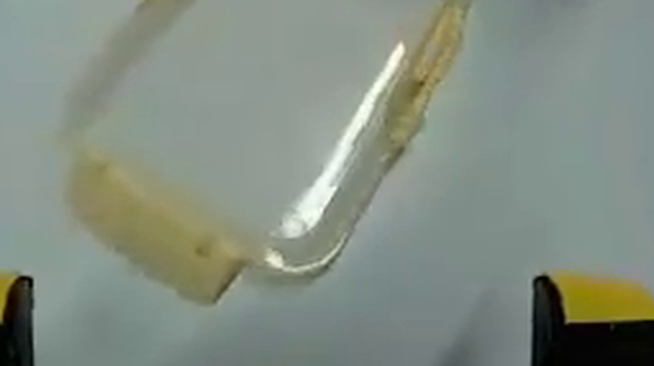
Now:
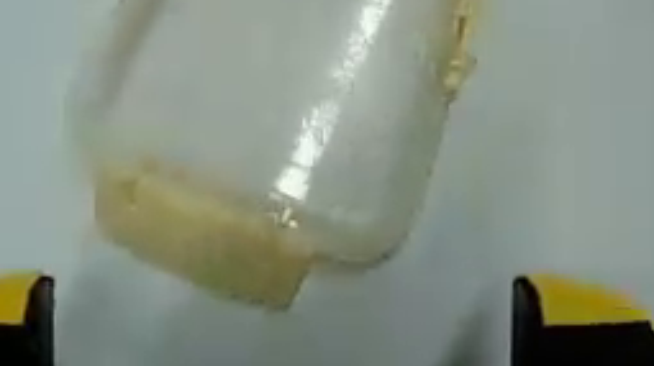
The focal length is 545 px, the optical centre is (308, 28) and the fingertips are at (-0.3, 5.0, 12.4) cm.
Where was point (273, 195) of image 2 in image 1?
[222, 203]
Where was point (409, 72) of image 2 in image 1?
[363, 123]
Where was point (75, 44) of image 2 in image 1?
[83, 48]
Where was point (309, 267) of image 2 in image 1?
[241, 269]
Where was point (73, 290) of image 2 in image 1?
[45, 270]
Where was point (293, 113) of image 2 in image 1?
[256, 145]
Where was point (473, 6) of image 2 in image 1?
[435, 73]
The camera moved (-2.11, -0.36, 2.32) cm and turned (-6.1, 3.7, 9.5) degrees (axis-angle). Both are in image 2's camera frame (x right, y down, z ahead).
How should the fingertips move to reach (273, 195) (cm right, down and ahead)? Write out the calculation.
Same point in image 1: (222, 203)
Lens distortion: small
Corrected for the turn = (222, 203) rotated by (6.1, -3.7, -9.5) degrees = (214, 157)
Disparity in x = 214 - 273 = -59 px
Pixels from centre = 214 - 308 = -94 px
Depth = (focal length * move right - pixels from centre * move ahead) / disparity = (545 * (-2.11) - (-94) * 2.32) / (-59) = (-1149.95 - (-218.08)) / (-59) = -931.87 / (-59) = 15.8 cm
Right of the camera ≈ -1.1 cm
Down from the camera ≈ 5.0 cm
Offset = (right, down, depth) - fingertips = (-1.1, 5.0, 15.8) - (-0.3, 5.0, 12.4) = (-0.8, 0.0, 3.4) cm
If I closed now, would that point be between the fingertips? no
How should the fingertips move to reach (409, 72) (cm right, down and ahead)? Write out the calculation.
Same point in image 1: (363, 123)
Lens distortion: small
Corrected for the turn = (363, 123) rotated by (6.1, -3.7, -9.5) degrees = (337, 57)
Disparity in x = 337 - 409 = -72 px
Pixels from centre = 337 - 308 = 29 px
Depth = (focal length * move right - pixels from centre * move ahead) / disparity = (545 * (-2.11) - 29 * 2.32) / (-72) = (-1149.95 - 67.28) / (-72) = -1217.23 / (-72) = 16.9 cm
Right of the camera = (x - centre x) * depth / focal length = (409 - 308) * 16.9 / 545 = 3.1 cm
Down from the camera = (y - centre y) * depth / focal length = (72 - 28) * 16.9 / 545 = 1.4 cm
Offset = (right, down, depth) - fingertips = (3.1, 1.4, 16.9) - (-0.3, 5.0, 12.4) = (3.4, -3.6, 4.5) cm
If I closed now, would that point be between the fingertips? no
